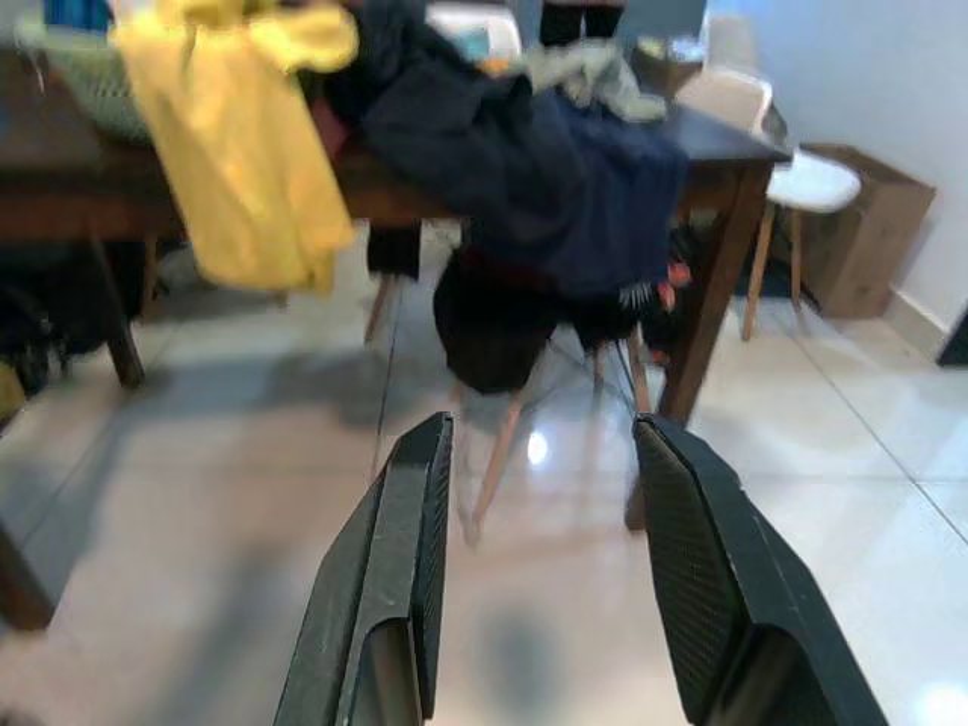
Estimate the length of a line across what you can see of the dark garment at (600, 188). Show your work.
True size ≈ 18.1 cm
Edges: (552, 278), (635, 124)
Size in the image = √((635 - 552)² + (278 - 124)²) = 175 px
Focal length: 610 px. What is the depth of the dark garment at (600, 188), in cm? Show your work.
Depth = focal length · true size / size in the image = 610 · 18.1 / 175 = 63.1 cm
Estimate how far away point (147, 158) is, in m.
0.507
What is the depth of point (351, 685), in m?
0.063
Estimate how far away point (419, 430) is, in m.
0.099
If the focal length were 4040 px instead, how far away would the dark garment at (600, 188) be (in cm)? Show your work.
Depth = focal length · true size / size in the image = 4040 · 18.1 / 175 = 417.9 cm
